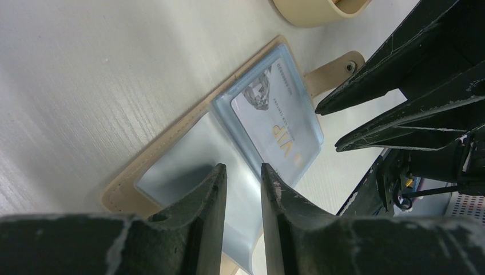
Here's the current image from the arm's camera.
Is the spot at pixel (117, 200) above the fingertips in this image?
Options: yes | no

no

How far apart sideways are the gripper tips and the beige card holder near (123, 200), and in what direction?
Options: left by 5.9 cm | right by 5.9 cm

left by 5.9 cm

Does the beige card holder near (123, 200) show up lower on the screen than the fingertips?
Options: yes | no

yes

